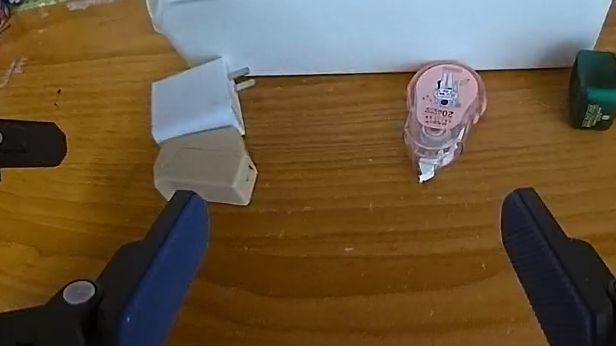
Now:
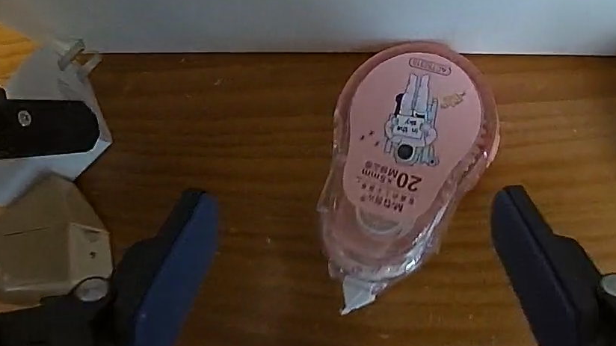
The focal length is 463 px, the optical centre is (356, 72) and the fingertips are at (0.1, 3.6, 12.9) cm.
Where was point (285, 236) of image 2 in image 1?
[377, 157]
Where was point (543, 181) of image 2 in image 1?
[510, 123]
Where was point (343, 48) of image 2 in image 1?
[403, 69]
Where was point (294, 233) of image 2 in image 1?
[382, 155]
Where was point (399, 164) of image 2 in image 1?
[442, 107]
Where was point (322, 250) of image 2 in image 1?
[406, 152]
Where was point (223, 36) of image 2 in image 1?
[337, 62]
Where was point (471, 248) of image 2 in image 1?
[478, 152]
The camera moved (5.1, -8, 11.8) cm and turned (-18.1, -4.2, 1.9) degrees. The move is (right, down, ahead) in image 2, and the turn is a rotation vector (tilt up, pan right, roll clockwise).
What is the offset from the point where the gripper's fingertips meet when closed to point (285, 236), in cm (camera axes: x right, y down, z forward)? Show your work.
In image 1: (377, 157)
Lens distortion: small
With the camera's turn undone = (377, 157) rotated by (18.1, 4.2, -1.9) degrees = (412, 8)
Parallax in y = 8 − 236 = -228 px
Pixels from centre = 8 − 72 = -64 px
Depth = (focal length × move down − pixels from centre × move ahead) / parallax = (463 × (-8) − (-64) × 11.8) / (-228) = (-3704 − (-755.2)) / (-228) = -2948.8 / (-228) = 12.9 cm
Right of the camera ≈ -2.1 cm
Down from the camera ≈ 4.8 cm
From the fingertips = (right, down, depth) − fingertips = (-2.1, 4.8, 12.9) − (0.1, 3.6, 12.9) = (-2.2, 1.2, 0.0) cm
Between the fingers? maybe
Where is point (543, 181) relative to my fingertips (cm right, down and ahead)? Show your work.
In image 1: (510, 123)
Lens distortion: large, but it has little effect on this depth
With the camera's turn undone = (510, 123) rotated by (18.1, 4.2, -1.9) degrees = (551, -32)
Parallax in y = -32 − 181 = -213 px
Pixels from centre = -32 − 72 = -104 px
Depth = (focal length × move down − pixels from centre × move ahead) / parallax = (463 × (-8) − (-104) × 11.8) / (-213) = (-3704 − (-1227.2)) / (-213) = -2476.8 / (-213) = 11.6 cm
Right of the camera ≈ 5.1 cm
Down from the camera ≈ 3.0 cm
From the fingertips = (right, down, depth) − fingertips = (5.1, 3.0, 11.6) − (0.1, 3.6, 12.9) = (5.0, -0.6, -1.3) cm
Between the fingers? maybe
